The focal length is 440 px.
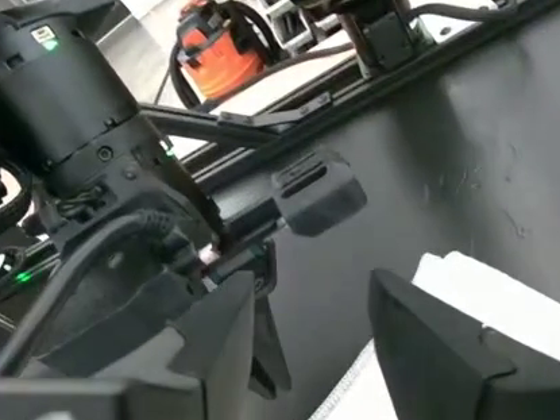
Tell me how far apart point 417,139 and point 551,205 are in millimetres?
117

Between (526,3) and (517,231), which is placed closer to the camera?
(517,231)

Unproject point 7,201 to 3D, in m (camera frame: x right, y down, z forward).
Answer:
(-0.109, -0.003, 0.171)

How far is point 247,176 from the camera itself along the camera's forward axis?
44.6cm

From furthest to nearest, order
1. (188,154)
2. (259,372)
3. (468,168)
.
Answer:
(188,154)
(468,168)
(259,372)

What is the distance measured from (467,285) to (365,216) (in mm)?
97

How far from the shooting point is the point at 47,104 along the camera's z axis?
6.61 inches

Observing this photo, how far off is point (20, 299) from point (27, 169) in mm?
486

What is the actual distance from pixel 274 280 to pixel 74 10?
0.148 metres

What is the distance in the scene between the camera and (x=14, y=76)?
164 millimetres

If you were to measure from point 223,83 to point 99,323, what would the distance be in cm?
232.9

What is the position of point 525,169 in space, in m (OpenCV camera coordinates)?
(0.149, -0.025, 0.269)

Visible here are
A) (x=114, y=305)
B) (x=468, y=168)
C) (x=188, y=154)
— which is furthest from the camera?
(x=188, y=154)

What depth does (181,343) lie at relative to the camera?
6.6 centimetres

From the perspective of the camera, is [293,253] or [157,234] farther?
[293,253]

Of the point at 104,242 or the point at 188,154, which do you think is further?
the point at 188,154

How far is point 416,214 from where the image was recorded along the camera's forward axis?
0.971 feet

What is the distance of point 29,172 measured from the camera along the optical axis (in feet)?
0.582

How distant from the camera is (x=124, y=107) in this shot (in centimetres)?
18.4

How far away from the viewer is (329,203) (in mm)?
179

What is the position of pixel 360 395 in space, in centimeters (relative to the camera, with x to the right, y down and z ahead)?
(4.4, 10.0, 23.7)

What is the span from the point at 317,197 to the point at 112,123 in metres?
0.090

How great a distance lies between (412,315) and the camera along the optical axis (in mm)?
80
